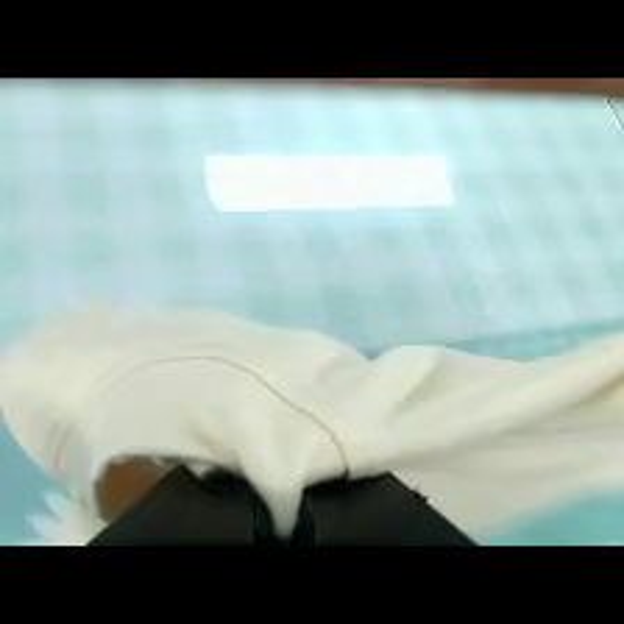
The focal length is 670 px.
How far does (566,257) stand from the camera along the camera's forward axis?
78.7 centimetres

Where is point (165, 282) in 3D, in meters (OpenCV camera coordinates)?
(-0.114, -0.037, 0.612)

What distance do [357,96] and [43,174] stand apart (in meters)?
0.38

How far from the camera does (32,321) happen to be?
1.804 ft

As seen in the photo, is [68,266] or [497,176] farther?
[497,176]

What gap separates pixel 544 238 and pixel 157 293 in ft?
1.53

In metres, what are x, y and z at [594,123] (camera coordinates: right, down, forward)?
(0.418, -0.274, 0.921)

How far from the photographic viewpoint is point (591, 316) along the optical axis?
0.76 metres

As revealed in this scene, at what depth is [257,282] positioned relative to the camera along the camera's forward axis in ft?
2.12

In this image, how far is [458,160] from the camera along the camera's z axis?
2.634ft

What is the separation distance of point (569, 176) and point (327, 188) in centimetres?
34.4

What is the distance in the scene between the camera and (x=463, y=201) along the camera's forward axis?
30.52 inches

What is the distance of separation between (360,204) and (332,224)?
46mm

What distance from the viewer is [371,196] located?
736 millimetres

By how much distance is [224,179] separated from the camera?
68.4 centimetres

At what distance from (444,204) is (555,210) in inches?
6.21

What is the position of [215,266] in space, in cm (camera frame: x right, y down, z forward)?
(-7.1, -5.4, 63.8)

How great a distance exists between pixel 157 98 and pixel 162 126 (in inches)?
1.40

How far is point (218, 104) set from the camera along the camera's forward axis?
721 mm
